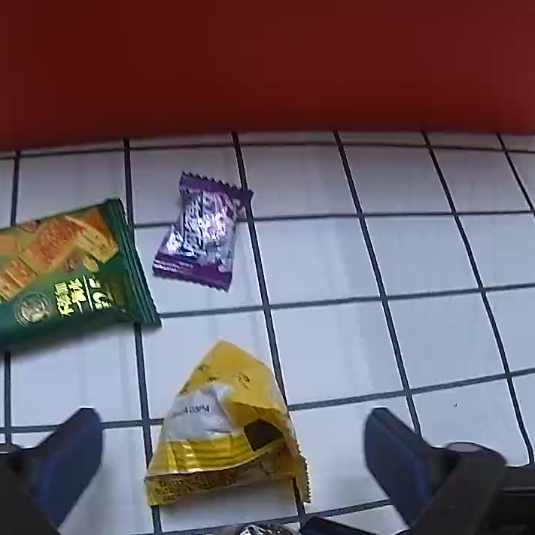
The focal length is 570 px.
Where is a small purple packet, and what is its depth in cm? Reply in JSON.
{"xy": [199, 242], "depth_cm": 20.7}
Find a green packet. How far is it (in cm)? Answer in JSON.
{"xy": [65, 273], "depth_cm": 19.0}
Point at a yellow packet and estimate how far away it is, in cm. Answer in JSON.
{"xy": [229, 429], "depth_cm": 14.4}
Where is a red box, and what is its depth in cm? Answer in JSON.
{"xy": [211, 15], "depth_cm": 17.6}
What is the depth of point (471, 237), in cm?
23.3
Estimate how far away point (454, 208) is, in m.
0.240
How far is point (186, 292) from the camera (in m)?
0.205
